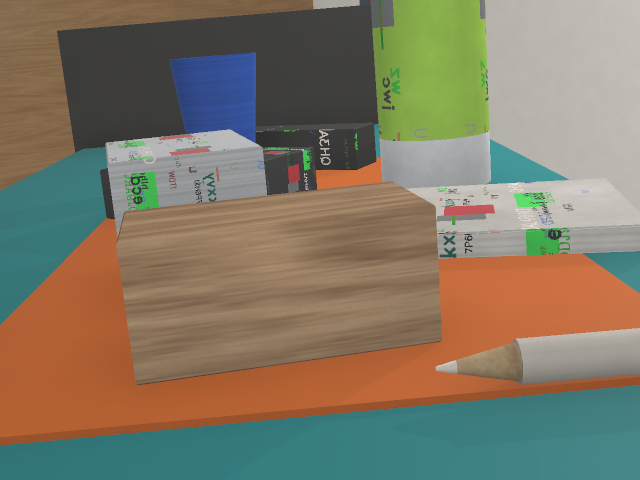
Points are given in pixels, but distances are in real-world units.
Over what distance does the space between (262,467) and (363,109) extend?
97.2 cm

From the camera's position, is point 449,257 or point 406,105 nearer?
point 449,257

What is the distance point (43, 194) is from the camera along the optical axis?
812 mm

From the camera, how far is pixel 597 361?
28.2 cm

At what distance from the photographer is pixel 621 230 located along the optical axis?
0.44 m

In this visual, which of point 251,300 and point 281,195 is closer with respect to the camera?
point 251,300

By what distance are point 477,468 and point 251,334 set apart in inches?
4.31

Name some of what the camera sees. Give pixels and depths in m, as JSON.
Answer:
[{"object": "block", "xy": [278, 279], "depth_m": 0.317}]

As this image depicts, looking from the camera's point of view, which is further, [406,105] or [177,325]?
[406,105]

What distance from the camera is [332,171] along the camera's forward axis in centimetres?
78.6

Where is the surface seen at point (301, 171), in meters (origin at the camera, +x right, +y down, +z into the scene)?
(-0.014, -0.054, 0.657)

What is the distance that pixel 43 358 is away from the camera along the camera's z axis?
35.4 cm

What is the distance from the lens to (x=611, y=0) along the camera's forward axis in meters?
2.93

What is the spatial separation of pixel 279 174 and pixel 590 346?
0.38 meters

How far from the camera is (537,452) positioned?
0.817 feet

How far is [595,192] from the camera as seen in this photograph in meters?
0.53

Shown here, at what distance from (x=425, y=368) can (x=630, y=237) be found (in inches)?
7.25

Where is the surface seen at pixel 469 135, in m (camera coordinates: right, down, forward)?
(0.114, -0.080, 0.639)
